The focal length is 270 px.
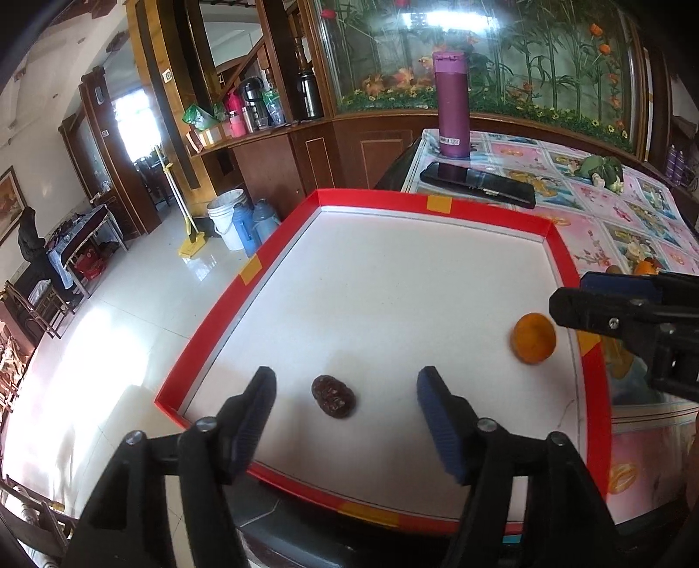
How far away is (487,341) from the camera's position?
16.0 cm

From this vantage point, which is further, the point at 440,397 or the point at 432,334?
the point at 432,334

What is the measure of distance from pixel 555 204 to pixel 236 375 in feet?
1.438

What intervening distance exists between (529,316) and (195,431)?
0.597 feet

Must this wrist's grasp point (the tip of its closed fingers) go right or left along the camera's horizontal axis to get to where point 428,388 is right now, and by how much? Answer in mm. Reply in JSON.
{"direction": "right", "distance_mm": 33}

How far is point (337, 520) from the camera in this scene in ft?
0.339

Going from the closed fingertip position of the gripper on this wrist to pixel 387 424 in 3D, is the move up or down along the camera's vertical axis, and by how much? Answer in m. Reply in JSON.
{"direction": "down", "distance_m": 0.032}

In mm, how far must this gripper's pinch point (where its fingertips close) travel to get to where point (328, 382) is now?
16

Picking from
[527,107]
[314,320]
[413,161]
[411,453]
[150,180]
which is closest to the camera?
[411,453]

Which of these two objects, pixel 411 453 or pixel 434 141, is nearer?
pixel 411 453

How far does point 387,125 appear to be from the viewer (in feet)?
3.724

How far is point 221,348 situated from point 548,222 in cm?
32.1

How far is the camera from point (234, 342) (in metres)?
0.186

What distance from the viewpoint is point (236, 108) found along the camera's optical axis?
4.341ft

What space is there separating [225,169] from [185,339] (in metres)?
1.291

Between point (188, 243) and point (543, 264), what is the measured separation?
7.824 feet

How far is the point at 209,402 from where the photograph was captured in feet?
0.504

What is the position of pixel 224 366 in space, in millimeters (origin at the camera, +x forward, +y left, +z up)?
(172, 85, -46)

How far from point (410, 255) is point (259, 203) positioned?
143.2 cm

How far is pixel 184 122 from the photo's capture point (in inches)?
48.53

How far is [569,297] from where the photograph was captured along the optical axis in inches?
3.63

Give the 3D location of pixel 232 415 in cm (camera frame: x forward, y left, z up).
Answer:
(7.7, 3.7, -3.8)

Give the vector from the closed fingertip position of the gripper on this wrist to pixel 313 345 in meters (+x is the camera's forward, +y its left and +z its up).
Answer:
(0.045, 0.021, 0.005)

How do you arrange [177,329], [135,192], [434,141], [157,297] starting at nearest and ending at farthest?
1. [434,141]
2. [177,329]
3. [157,297]
4. [135,192]

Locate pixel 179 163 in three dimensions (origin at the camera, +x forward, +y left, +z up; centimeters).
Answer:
(160.1, 130.1, 107.9)

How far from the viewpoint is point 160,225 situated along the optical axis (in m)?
2.755

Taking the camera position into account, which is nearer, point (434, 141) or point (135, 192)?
point (434, 141)
